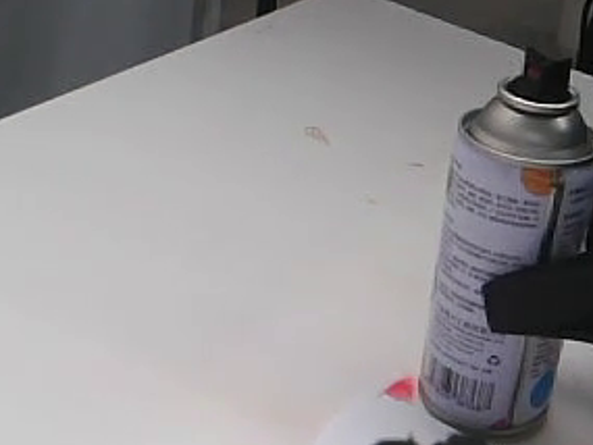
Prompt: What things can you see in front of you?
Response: A spray can, a white table, a partly visible white and red object, and a black gripper finger.

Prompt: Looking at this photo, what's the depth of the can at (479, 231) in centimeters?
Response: 39.0 cm

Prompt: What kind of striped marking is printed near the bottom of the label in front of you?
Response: It's a barcode made of dark vertical lines.

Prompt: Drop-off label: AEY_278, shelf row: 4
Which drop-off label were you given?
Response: AEY_278

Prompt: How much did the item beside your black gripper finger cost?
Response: I can't tell its price from this photo.

